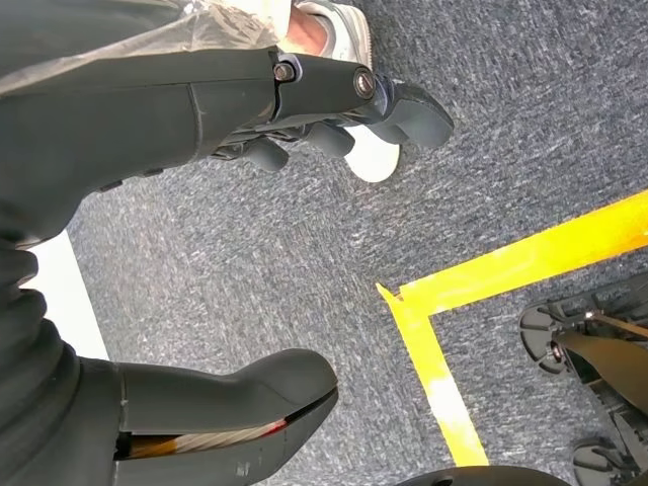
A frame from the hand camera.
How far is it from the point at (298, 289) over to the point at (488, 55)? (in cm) approximately 50.3 cm
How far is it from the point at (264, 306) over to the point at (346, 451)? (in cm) approximately 32.0 cm
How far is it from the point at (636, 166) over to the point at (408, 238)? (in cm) approximately 31.1 cm
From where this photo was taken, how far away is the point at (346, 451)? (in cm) approximately 81.8 cm
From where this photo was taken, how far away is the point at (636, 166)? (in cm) approximately 50.0 cm
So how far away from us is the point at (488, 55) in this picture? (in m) approximately 0.581 m
